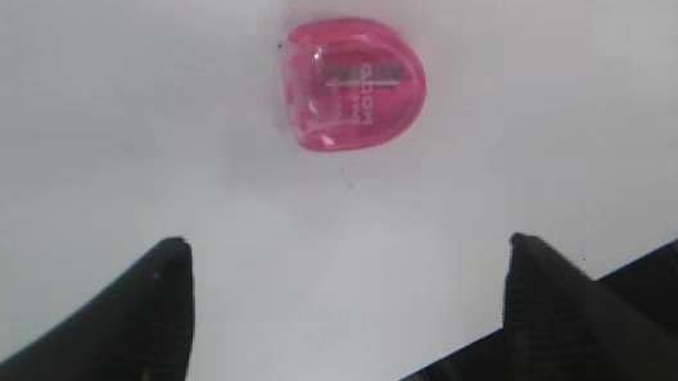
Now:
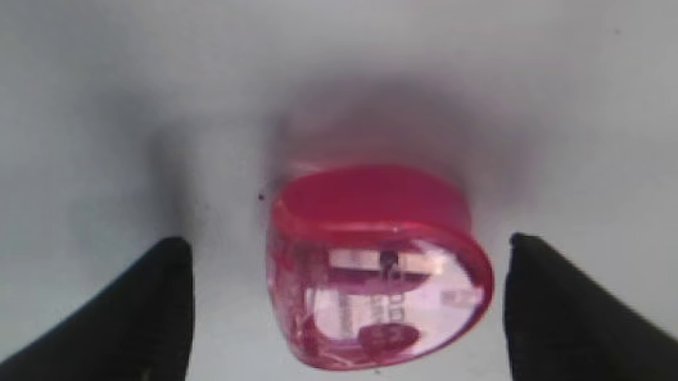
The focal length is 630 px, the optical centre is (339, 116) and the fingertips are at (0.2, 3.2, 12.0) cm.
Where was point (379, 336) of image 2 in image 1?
[357, 116]
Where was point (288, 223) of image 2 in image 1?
[298, 46]
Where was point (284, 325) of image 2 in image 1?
[294, 124]
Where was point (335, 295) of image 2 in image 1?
[330, 94]
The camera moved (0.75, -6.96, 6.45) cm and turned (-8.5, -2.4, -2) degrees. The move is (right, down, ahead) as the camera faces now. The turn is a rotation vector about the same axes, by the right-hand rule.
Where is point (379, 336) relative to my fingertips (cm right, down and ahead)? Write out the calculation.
In image 1: (357, 116)
Lens distortion: small
Without the rotation = (357, 116) rotated by (8.5, 2.4, 2) degrees = (385, 23)
Shift in y = 23 − 336 = -313 px
Pixels from centre = 23 − 116 = -93 px
Depth = (focal length × move down − pixels from centre × move ahead) ÷ shift = (630 × (-6.96) − (-93) × 6.45) ÷ (-313) = (-4384.8 − (-599.85)) ÷ (-313) = -3784.95 ÷ (-313) = 12.1 cm
Right of the camera = (x − centre x) × depth ÷ focal length = (379 − 339) × 12.1 ÷ 630 = 0.8 cm
Down from the camera = (y − centre y) × depth ÷ focal length = (336 − 116) × 12.1 ÷ 630 = 4.2 cm
From the fingertips = (right, down, depth) − fingertips = (0.8, 4.2, 12.1) − (0.2, 3.2, 12.0) = (0.6, 1.0, 0.1) cm
Is that point where the fingertips would close? yes
